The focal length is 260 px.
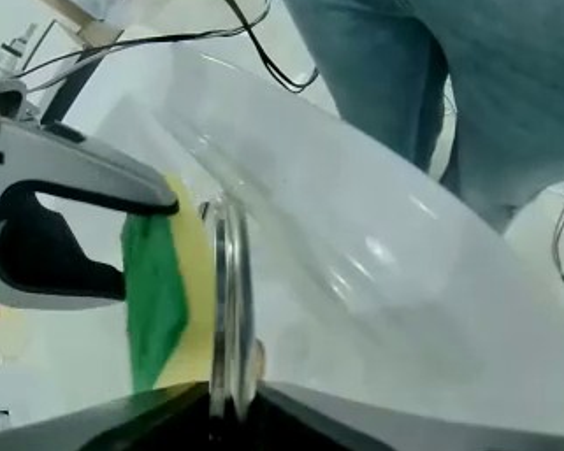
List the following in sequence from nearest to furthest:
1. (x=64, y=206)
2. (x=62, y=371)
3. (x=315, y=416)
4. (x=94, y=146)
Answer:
(x=315, y=416) < (x=94, y=146) < (x=62, y=371) < (x=64, y=206)

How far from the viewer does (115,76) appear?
264 millimetres

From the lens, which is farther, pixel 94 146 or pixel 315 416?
pixel 94 146

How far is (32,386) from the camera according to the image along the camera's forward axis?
0.18 m

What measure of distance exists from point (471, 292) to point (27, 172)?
237 millimetres

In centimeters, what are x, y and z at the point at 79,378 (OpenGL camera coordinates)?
(-22.4, -17.5, -21.7)

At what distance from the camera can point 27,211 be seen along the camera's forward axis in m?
0.12

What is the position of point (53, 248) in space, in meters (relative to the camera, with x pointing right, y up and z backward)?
(-0.148, -0.013, -0.133)

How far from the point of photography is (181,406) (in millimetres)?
69

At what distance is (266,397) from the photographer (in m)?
0.09

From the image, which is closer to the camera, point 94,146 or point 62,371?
point 94,146

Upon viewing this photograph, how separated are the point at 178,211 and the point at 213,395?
0.314ft

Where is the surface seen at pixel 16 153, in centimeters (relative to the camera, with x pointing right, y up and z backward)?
(-11.1, 3.4, -7.8)

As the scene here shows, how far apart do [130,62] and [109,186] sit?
255 millimetres

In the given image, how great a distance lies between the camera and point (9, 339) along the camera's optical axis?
0.20 m

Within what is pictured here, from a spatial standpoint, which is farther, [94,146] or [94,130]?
[94,130]

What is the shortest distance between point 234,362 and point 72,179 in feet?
0.36

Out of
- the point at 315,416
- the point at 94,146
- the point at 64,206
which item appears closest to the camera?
the point at 315,416

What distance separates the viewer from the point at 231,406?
8.6 centimetres

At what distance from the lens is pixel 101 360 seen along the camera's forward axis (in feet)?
0.77

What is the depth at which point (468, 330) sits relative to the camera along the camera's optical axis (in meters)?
0.14

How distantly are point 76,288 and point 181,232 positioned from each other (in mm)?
83

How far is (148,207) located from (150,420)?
0.10 meters
